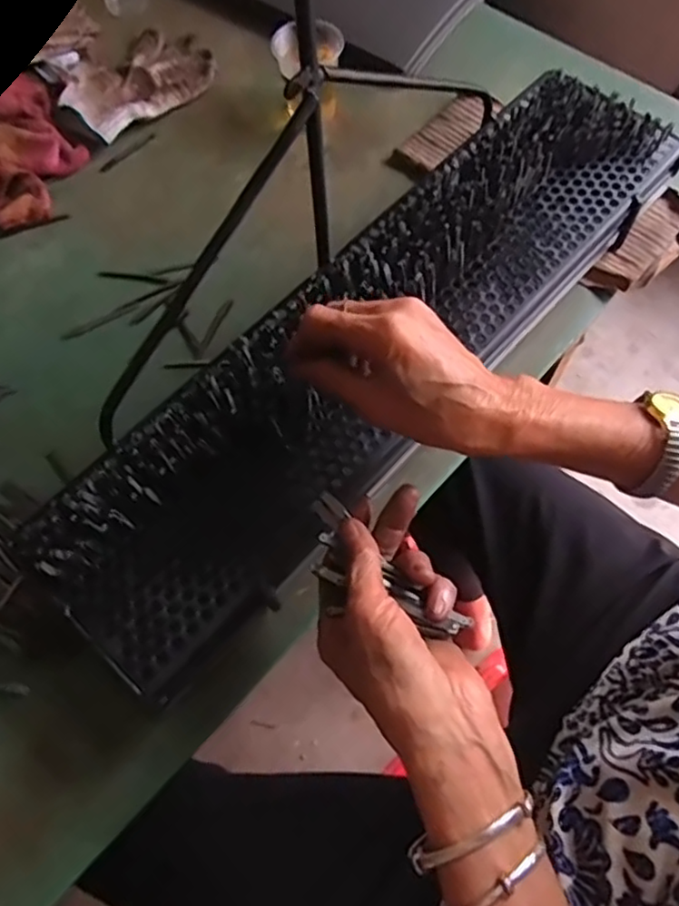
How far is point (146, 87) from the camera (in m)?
0.649
